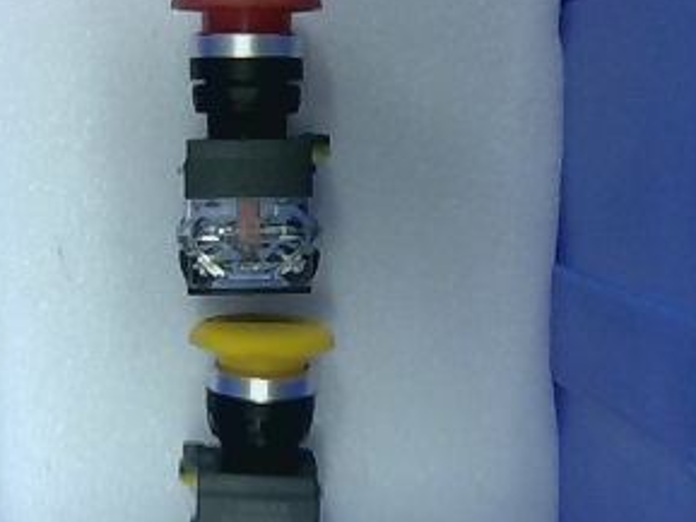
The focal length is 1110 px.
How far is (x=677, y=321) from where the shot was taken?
23.8 centimetres

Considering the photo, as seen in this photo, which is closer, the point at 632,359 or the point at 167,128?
the point at 632,359

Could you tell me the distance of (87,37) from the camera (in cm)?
31.2

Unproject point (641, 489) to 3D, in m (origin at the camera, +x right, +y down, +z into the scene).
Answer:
(0.069, 0.054, 0.262)

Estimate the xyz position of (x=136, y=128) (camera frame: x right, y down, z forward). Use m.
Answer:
(-0.060, -0.037, 0.315)

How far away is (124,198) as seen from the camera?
31.7 centimetres

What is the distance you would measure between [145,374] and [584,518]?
130 millimetres

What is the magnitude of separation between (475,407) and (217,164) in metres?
0.11

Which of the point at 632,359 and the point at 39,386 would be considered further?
the point at 39,386

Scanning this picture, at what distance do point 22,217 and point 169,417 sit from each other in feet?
0.23

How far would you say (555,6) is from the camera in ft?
1.05

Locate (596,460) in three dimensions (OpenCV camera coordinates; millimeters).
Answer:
(65, 53, 294)

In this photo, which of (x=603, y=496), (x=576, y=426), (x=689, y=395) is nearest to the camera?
(x=689, y=395)

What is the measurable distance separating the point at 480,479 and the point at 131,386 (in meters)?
0.11

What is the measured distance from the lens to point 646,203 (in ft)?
0.85

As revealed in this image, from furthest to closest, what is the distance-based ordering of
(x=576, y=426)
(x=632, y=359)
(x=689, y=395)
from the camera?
(x=576, y=426) > (x=632, y=359) > (x=689, y=395)

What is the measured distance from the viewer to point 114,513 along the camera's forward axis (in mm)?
324

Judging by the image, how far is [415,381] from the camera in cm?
32.8

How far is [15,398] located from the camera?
1.050 feet

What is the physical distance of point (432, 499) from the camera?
1.084 ft

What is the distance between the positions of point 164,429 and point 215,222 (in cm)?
7.2

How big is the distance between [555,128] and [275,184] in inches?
3.40

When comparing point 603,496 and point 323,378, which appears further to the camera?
point 323,378
